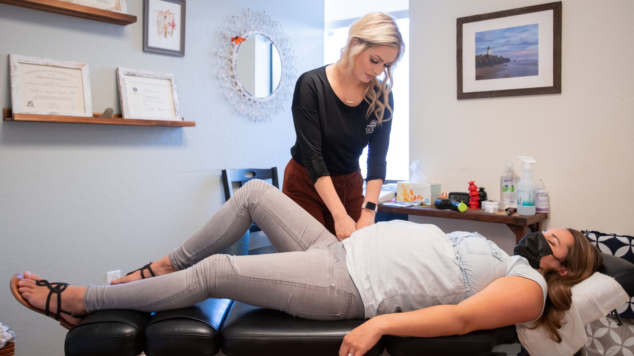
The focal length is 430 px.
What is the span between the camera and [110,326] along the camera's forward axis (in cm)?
125

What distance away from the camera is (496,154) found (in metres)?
2.27

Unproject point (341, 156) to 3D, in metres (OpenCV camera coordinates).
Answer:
(0.10, -0.09, 1.78)

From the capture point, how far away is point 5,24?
6.07 ft

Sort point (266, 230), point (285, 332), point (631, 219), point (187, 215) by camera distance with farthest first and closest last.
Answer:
point (187, 215), point (631, 219), point (266, 230), point (285, 332)

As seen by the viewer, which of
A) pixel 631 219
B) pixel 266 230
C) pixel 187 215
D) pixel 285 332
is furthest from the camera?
pixel 187 215

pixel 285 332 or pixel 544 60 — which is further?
pixel 544 60

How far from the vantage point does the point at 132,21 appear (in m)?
2.12

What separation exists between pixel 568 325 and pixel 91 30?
2.32 meters

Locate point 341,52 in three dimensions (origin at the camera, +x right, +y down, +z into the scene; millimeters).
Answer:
(97, -502, 1719)

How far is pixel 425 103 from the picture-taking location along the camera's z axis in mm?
2486

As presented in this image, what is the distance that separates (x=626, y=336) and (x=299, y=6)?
2692mm

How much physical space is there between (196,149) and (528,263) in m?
1.86

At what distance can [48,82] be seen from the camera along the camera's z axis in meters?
1.93

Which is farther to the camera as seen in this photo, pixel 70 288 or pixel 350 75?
pixel 350 75

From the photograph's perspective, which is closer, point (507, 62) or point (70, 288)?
point (70, 288)

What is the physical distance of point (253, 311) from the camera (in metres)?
1.38

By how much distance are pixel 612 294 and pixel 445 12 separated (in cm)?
168

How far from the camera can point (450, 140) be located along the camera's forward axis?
2.42 m

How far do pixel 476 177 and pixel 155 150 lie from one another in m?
1.76

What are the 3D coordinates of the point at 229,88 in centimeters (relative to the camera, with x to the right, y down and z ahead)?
(-55, -56, 270)

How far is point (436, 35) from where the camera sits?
2.43m

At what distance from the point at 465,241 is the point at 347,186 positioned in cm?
60
